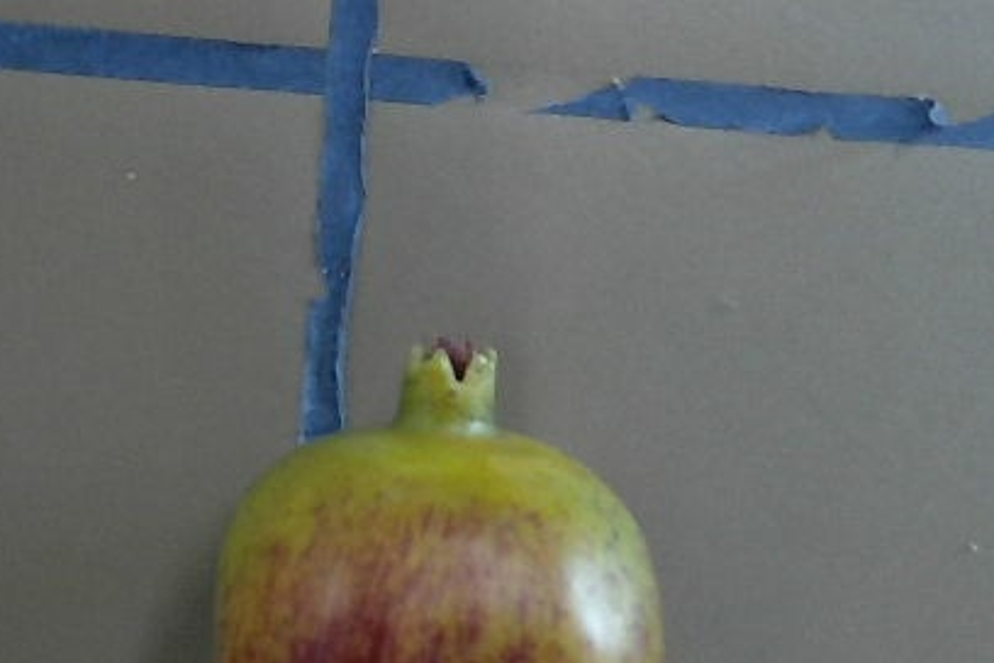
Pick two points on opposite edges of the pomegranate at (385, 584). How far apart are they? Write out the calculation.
True size ≈ 6.6 cm
Edges: (218, 584), (656, 584)
Apparent size = 656 − 218 = 438 px
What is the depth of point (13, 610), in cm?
22.0
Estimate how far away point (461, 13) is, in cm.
23.9
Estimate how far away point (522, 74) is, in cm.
23.8
